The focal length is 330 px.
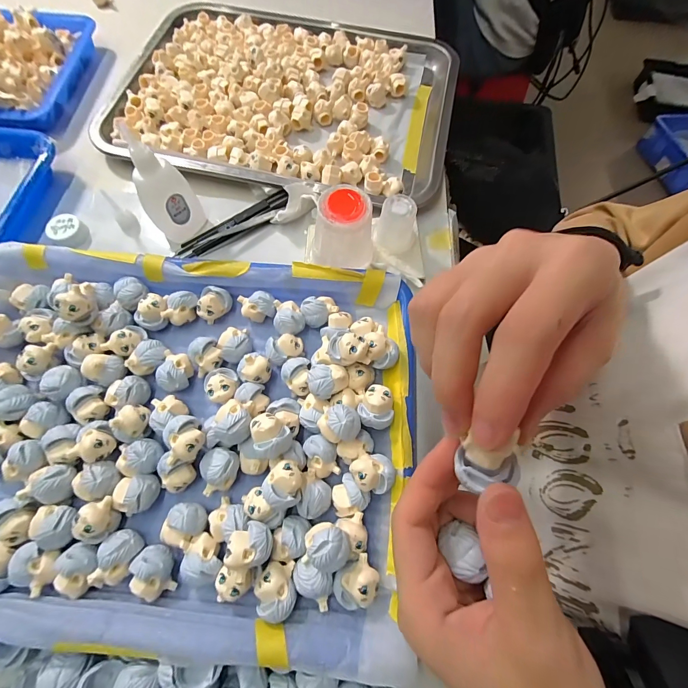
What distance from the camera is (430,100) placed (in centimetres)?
39.0

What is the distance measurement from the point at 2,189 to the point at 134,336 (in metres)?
0.22

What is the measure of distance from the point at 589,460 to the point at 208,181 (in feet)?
1.24

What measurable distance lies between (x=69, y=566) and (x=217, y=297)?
19.0 centimetres

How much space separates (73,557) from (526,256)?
0.945 ft

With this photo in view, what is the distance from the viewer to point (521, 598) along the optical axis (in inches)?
4.39

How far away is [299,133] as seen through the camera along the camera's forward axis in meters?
0.35

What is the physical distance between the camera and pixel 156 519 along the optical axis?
0.22m

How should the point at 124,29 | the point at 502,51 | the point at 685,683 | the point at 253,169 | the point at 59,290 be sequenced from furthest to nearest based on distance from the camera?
the point at 502,51
the point at 124,29
the point at 253,169
the point at 59,290
the point at 685,683

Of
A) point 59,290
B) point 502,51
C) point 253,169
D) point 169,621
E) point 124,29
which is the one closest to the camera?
point 169,621

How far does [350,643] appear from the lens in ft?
0.60

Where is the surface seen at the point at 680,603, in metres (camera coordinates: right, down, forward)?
(0.136, 0.105, 0.135)

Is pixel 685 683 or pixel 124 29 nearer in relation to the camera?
pixel 685 683

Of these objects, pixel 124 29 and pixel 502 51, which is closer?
pixel 124 29

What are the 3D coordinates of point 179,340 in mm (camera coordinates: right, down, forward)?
(-133, -2, 269)

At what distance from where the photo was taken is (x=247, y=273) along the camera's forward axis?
0.862ft

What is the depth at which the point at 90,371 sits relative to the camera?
235mm

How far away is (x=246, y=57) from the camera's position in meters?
0.38

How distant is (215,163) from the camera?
322 millimetres

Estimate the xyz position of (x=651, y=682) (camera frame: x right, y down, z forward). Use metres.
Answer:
(0.121, 0.132, 0.131)

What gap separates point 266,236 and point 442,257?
6.51 inches

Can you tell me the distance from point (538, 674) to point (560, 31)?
3.744 ft

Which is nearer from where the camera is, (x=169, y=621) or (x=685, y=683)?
(x=685, y=683)
